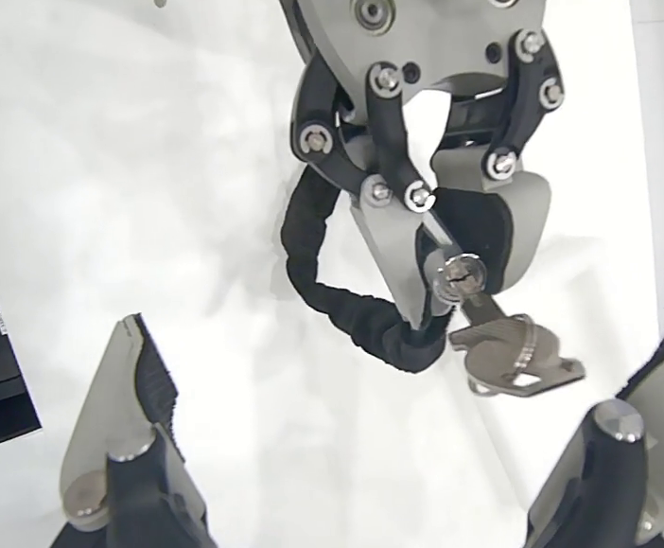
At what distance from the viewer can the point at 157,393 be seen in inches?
4.27

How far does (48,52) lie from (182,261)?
179 mm

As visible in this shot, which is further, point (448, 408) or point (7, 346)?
point (7, 346)

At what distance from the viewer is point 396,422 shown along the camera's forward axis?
428mm

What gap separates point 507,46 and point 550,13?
1.165ft

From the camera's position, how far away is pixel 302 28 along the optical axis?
14.4cm

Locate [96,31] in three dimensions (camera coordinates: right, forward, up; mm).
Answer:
(-176, 358, 180)

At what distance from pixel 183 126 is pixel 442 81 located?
0.290 meters

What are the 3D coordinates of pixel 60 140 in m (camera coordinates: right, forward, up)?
(-0.205, 0.364, 0.100)

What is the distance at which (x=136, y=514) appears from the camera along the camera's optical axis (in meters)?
0.074

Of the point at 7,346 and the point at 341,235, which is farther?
the point at 7,346

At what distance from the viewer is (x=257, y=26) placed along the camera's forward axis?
0.371 m

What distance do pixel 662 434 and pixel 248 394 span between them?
36.6cm

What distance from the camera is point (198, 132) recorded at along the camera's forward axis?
376 millimetres

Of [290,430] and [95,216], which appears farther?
[290,430]

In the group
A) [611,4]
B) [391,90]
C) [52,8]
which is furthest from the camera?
[611,4]

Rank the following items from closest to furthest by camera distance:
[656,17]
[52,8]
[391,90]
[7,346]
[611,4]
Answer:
[391,90] → [52,8] → [611,4] → [7,346] → [656,17]

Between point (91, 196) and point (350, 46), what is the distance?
0.315m

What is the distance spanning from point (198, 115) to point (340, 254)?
6.19 inches

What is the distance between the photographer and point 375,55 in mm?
123

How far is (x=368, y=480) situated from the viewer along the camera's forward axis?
431mm

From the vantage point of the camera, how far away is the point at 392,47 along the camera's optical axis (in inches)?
4.85

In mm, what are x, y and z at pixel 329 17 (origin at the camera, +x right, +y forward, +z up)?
(-1, 119, 66)
